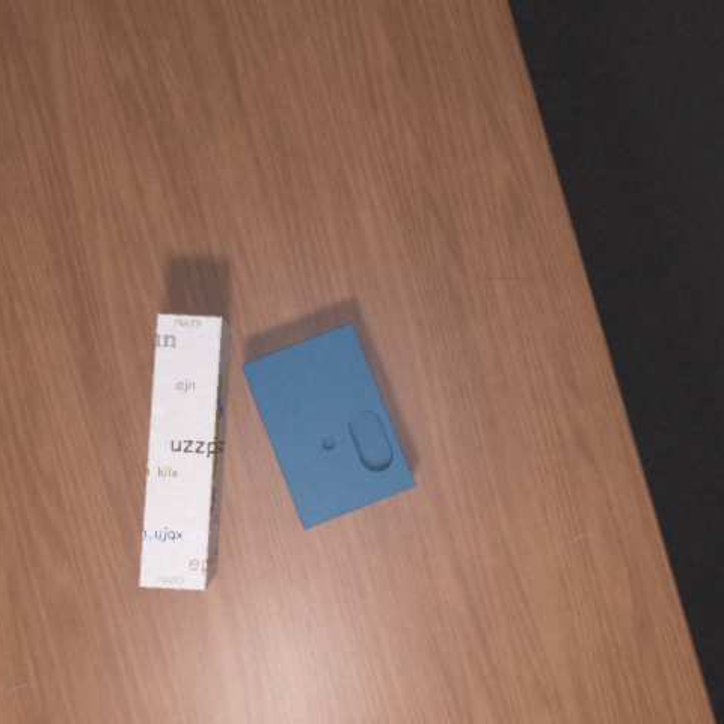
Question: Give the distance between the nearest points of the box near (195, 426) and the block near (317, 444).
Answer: 0.9 cm

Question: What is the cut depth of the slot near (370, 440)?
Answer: 0.7 cm

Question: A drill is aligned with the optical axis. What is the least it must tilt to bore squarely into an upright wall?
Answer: 84°

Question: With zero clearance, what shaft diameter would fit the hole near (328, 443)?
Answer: 0.8 cm

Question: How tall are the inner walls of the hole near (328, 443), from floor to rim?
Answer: 0.4 cm

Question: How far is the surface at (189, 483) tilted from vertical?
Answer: 90°

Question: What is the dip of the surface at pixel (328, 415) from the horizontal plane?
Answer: 0°

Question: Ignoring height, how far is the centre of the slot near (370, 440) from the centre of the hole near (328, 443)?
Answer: 2.3 cm

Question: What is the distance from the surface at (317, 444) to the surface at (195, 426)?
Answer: 7.1 cm

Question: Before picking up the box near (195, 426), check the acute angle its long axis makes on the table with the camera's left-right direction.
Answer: 87°

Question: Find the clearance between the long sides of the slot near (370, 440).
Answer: 1.8 cm

